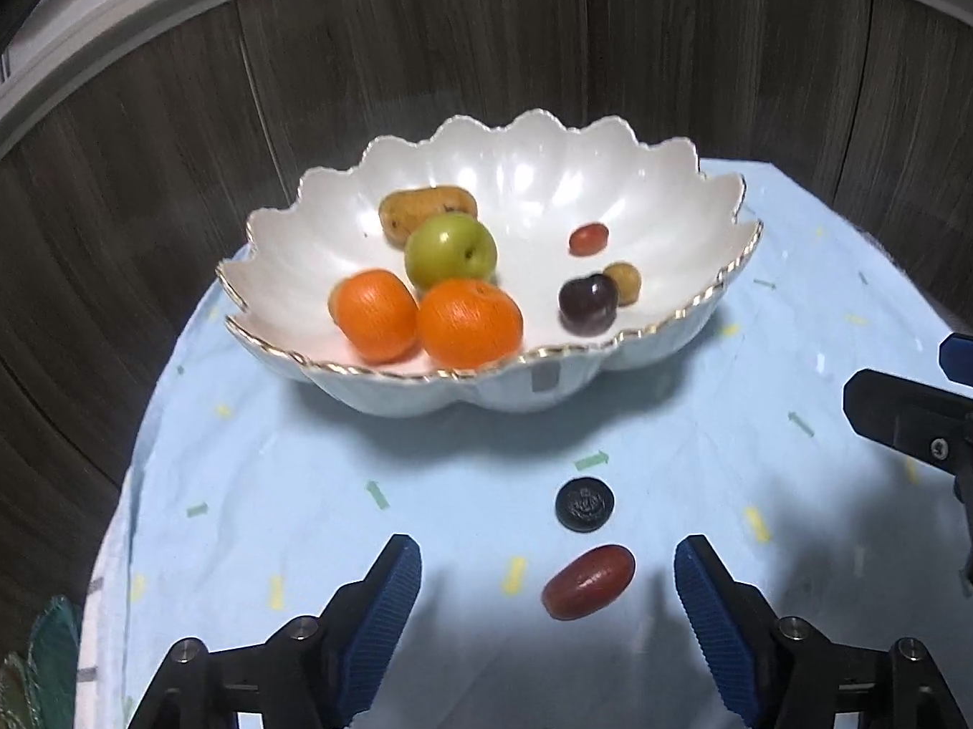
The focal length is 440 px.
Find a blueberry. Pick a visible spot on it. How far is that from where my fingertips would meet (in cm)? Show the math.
Where the fingertips would meet: at (546, 541), depth ≈ 13.1 cm
Blueberry: at (586, 505), depth ≈ 15.7 cm
Ahead = object depth - fingertip depth = 15.7 - 13.1 = 2.6 cm
Right of the fingertips ≈ 1.4 cm
Down from the fingertips ≈ -0.7 cm
Straight-line distance = sqrt(ahead^2 + right^2 + down^2) = sqrt(2.6^2 + 1.4^2 + (-0.7)^2) = 3.0 cm
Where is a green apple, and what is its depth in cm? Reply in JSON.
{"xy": [451, 253], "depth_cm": 19.7}
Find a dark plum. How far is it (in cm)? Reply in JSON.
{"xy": [588, 303], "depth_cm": 19.8}
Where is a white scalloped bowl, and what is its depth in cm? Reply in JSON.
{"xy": [665, 177], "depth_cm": 24.5}
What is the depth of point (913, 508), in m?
0.15
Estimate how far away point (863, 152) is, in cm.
29.3
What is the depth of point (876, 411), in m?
0.09
